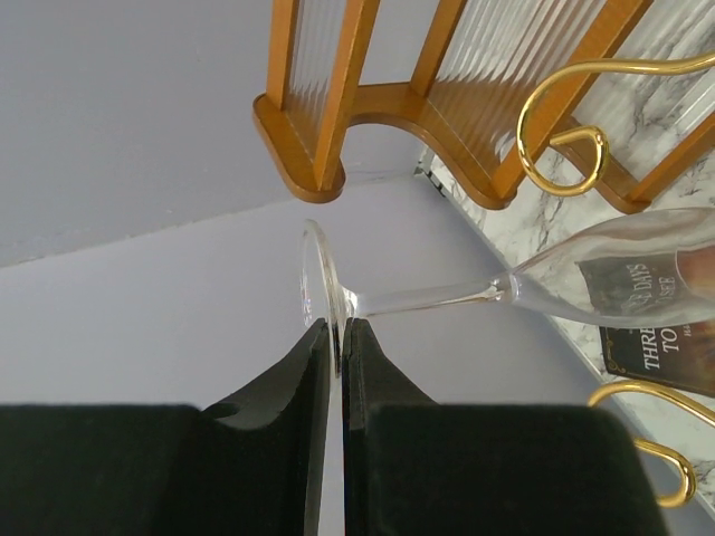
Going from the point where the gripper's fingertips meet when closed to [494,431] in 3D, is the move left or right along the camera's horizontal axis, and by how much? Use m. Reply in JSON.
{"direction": "right", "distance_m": 0.017}

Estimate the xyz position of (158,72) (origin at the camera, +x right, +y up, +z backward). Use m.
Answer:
(-0.194, 0.192, -0.413)

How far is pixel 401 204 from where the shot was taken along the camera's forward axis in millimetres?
661

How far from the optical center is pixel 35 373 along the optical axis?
41.2 centimetres

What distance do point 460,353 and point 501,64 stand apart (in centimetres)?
31.8

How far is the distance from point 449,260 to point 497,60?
1.061 feet

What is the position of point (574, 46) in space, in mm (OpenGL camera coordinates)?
(128, 137, -260)

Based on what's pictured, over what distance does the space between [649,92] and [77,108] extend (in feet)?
1.672

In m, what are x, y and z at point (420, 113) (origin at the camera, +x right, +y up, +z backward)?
(0.050, 0.137, -0.373)

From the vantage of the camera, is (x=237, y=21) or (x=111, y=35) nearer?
(x=111, y=35)

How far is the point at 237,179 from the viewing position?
0.554 m

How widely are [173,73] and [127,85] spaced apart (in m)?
0.044

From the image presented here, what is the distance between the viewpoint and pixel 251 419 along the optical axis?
6.2cm

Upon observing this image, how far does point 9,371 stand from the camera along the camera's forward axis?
1.344 ft

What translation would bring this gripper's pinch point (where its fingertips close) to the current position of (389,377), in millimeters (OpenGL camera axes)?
(13, -4, 57)

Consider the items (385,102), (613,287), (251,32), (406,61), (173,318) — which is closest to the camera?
(613,287)

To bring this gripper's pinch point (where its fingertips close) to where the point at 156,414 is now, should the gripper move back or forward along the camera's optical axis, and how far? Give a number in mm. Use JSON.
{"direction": "back", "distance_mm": 116}

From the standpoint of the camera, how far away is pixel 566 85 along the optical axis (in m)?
0.263

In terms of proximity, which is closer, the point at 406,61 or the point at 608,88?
the point at 608,88

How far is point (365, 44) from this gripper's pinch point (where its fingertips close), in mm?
146

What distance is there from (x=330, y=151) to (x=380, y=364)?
7.60 inches

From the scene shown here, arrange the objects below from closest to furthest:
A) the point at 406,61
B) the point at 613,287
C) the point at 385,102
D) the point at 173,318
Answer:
the point at 613,287 → the point at 385,102 → the point at 173,318 → the point at 406,61

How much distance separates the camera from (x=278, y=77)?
31.1 centimetres

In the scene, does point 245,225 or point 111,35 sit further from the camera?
point 245,225

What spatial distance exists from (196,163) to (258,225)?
0.113 metres

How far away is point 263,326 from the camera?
0.490 meters

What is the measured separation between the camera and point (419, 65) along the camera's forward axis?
0.375 m
